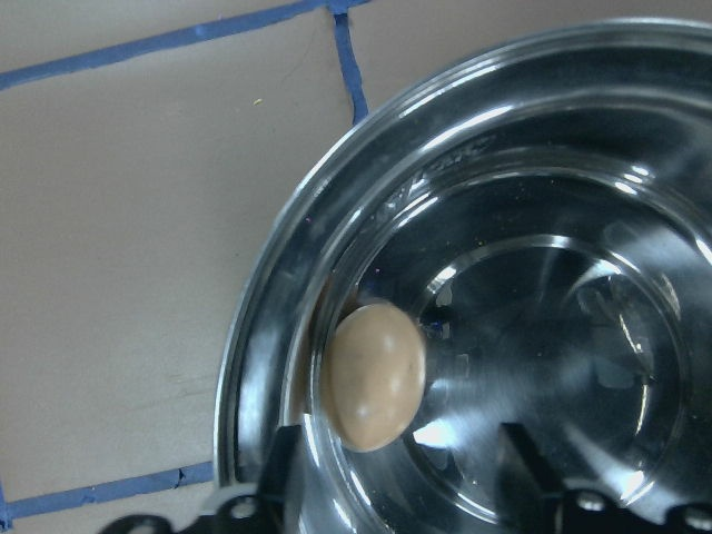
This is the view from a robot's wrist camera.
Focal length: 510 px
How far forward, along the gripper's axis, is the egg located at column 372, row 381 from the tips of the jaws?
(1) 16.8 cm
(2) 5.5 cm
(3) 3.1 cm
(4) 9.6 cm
(2) 5.5 cm
